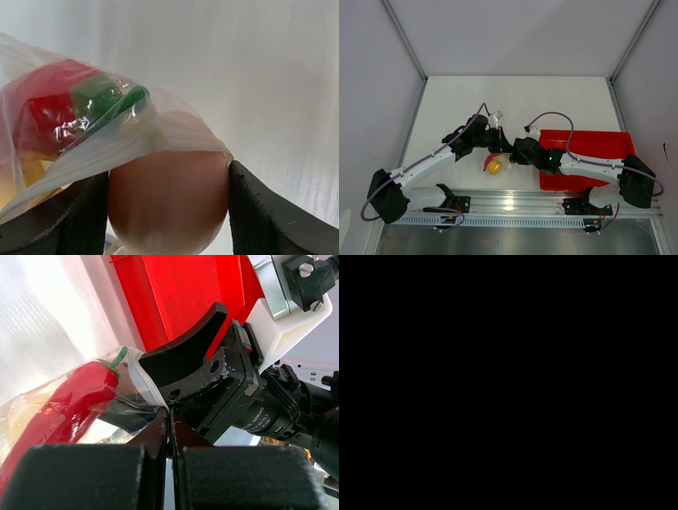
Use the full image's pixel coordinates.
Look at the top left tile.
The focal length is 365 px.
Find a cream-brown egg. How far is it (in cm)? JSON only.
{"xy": [167, 212], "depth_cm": 12.9}
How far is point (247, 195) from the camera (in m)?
0.11
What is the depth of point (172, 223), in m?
0.13
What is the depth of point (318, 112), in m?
0.22
